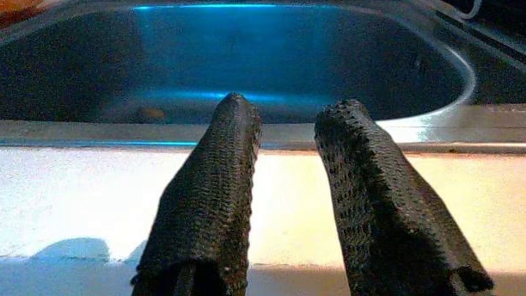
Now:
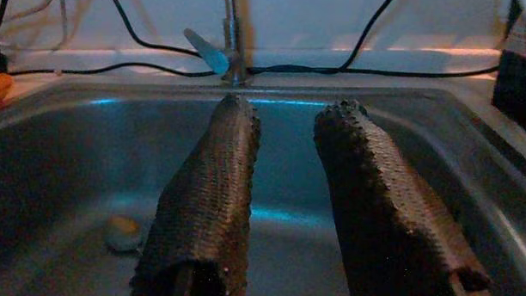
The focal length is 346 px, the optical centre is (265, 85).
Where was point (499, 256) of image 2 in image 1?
[443, 64]
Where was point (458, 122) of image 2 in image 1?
[417, 11]
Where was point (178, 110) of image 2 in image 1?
[195, 14]
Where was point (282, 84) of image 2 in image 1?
out of view
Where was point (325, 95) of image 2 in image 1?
out of view
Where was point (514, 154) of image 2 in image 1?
[453, 22]
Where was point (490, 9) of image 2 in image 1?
out of view
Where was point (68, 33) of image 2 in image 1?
out of view
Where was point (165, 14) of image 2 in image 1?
out of view
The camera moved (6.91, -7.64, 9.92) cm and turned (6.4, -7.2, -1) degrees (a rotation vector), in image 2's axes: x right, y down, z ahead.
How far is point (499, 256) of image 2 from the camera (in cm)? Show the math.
In image 1: (443, 64)
Lens distortion: small
Corrected for the turn = (443, 64) rotated by (-6.4, 7.2, 1) degrees = (502, 106)
Parallax in y = 106 - 256 = -150 px
Pixels from centre = 106 - 85 = 21 px
Depth = (focal length * move down - pixels from centre * move ahead) / parallax = (346 * (-7.64) - 21 * 9.92) / (-150) = (-2643.44 - 208.32) / (-150) = -2851.76 / (-150) = 19.0 cm
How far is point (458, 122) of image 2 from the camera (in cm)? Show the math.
In image 1: (417, 11)
Lens distortion: small
Corrected for the turn = (417, 11) rotated by (-6.4, 7.2, 1) degrees = (470, 50)
Parallax in y = 50 - 122 = -72 px
Pixels from centre = 50 - 85 = -35 px
Depth = (focal length * move down - pixels from centre * move ahead) / parallax = (346 * (-7.64) - (-35) * 9.92) / (-72) = (-2643.44 - (-347.2)) / (-72) = -2296.24 / (-72) = 31.9 cm
